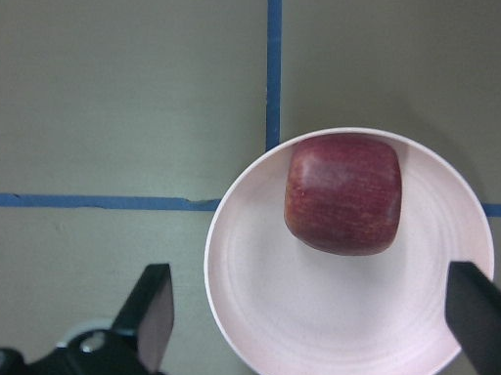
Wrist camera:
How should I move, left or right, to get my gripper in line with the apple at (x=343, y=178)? right
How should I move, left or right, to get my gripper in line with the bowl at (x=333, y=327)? right
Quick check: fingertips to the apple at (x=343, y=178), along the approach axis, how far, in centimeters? 9.8
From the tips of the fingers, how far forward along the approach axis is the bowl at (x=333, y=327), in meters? 0.166
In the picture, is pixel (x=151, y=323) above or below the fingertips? below
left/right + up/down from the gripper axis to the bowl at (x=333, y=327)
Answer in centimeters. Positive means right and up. [2.8, -11.9]
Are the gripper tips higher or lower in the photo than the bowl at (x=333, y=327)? higher
